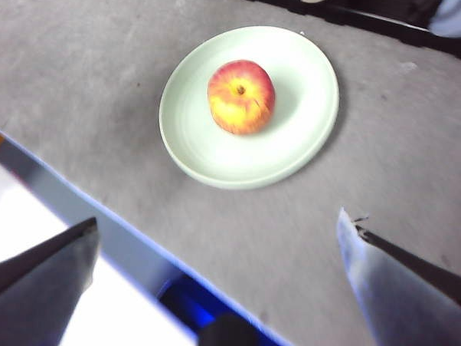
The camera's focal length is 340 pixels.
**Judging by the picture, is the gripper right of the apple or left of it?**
left

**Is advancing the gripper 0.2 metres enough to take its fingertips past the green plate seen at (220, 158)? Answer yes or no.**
No.

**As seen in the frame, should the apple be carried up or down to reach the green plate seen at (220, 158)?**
down

